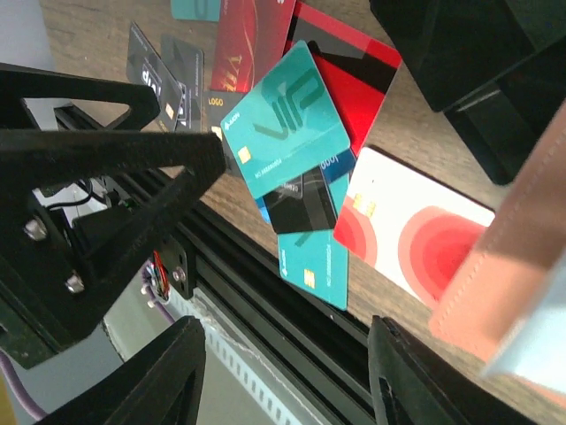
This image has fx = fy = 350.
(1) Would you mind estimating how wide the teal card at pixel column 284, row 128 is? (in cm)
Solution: 5.4 centimetres
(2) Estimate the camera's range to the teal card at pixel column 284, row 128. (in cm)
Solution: 18.4 centimetres
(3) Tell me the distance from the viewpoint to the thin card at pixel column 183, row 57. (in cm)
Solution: 23.5 centimetres
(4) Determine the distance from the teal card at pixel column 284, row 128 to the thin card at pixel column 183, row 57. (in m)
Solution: 0.105 metres
